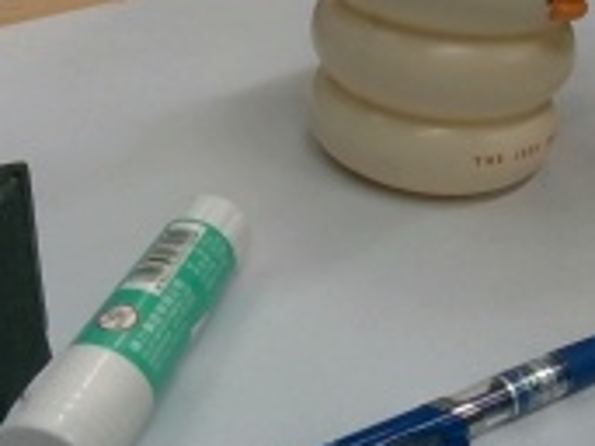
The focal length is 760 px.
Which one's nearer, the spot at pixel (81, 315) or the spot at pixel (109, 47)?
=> The spot at pixel (81, 315)
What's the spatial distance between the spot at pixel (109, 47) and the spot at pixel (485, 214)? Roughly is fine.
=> 22 centimeters
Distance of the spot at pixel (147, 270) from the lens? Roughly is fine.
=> 21 centimeters
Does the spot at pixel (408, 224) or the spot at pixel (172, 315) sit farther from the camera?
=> The spot at pixel (408, 224)
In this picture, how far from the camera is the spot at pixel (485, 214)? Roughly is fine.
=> 28 centimeters
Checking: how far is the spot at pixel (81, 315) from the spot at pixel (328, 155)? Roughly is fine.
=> 13 centimeters
